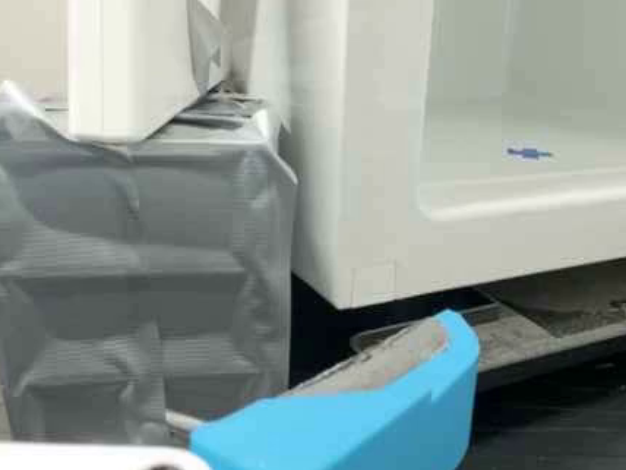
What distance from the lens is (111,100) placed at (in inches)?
6.88

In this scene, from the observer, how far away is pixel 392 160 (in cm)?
22.6

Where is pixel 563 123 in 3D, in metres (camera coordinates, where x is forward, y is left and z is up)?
(0.465, -0.187, 0.083)

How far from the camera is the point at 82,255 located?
19.3cm

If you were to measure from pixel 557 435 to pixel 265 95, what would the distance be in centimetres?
17.6

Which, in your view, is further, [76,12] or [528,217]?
[528,217]

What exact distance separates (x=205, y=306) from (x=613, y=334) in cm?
16.1

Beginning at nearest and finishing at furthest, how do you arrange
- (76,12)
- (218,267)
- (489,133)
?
1. (76,12)
2. (218,267)
3. (489,133)

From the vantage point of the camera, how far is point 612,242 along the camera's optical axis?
0.289m

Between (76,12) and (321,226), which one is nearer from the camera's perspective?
(76,12)

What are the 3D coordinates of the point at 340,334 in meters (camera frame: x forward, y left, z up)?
(0.299, -0.013, -0.047)

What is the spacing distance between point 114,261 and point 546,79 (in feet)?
1.407

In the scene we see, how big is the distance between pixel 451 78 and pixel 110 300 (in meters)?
0.418

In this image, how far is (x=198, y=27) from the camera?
0.227 m

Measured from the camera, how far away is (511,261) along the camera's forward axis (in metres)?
0.264

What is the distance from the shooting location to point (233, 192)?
18.8 centimetres

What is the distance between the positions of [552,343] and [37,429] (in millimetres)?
183

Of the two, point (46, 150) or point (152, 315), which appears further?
point (152, 315)

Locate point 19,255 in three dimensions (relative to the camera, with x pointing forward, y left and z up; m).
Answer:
(0.191, 0.083, -0.006)

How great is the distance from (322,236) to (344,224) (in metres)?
0.011

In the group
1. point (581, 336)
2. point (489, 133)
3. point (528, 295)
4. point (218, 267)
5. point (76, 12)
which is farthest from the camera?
point (489, 133)

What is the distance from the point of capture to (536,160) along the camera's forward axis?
1.115 ft

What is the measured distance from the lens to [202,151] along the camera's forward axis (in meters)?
0.184
